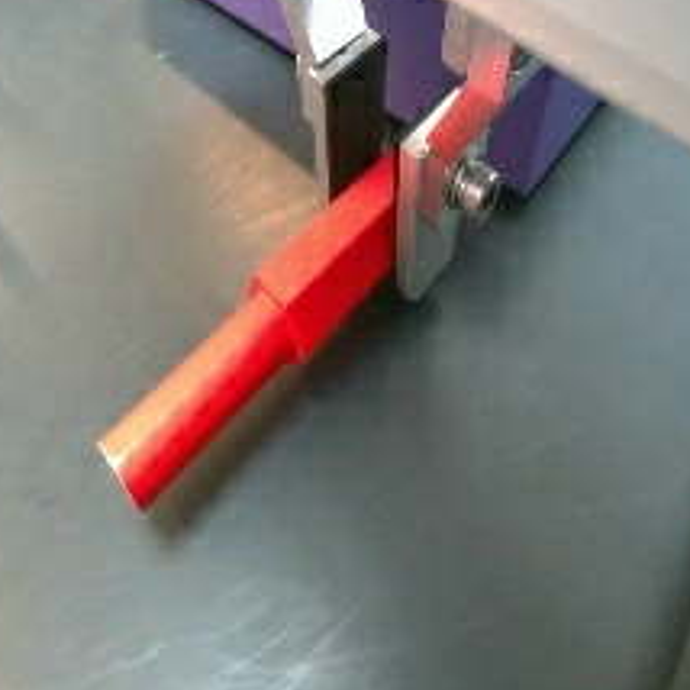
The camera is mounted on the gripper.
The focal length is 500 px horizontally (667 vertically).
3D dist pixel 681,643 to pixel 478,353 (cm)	6.9
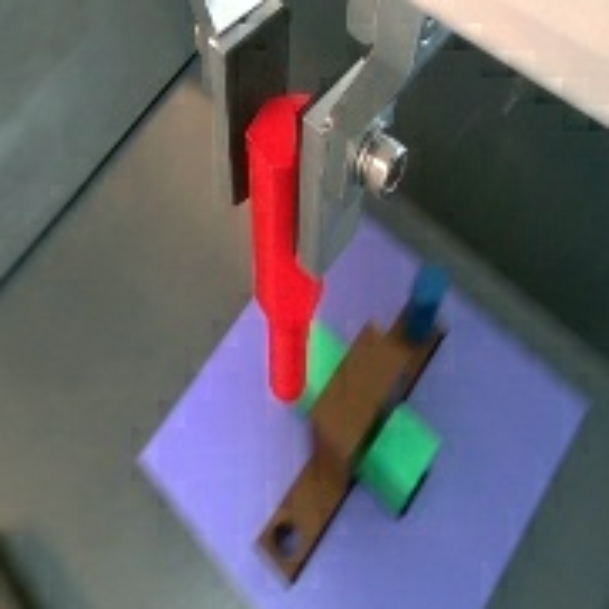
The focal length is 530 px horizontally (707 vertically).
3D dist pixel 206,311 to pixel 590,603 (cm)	34.7
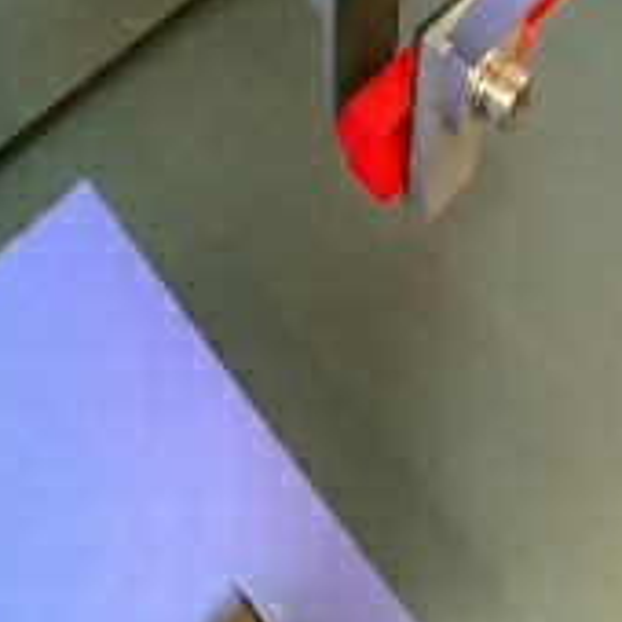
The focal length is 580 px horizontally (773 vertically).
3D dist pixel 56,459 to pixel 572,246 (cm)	19.0
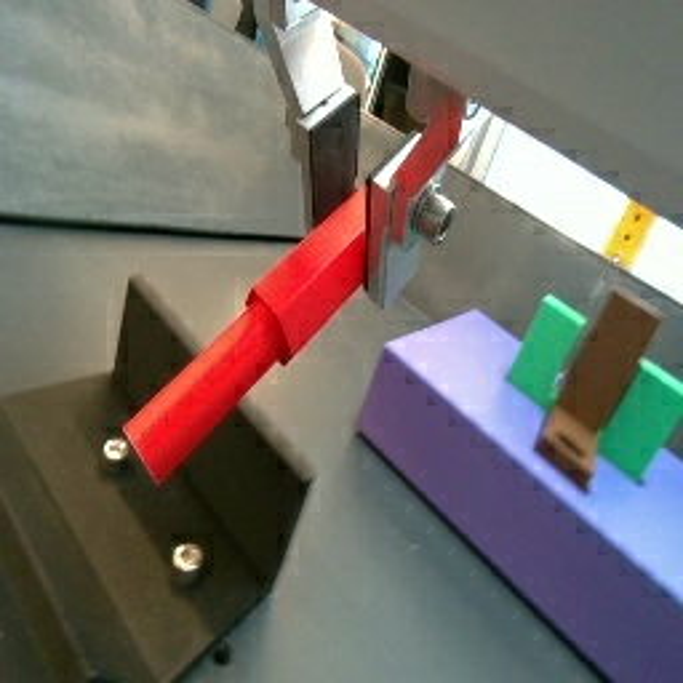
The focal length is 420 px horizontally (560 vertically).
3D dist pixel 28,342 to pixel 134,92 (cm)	24.2
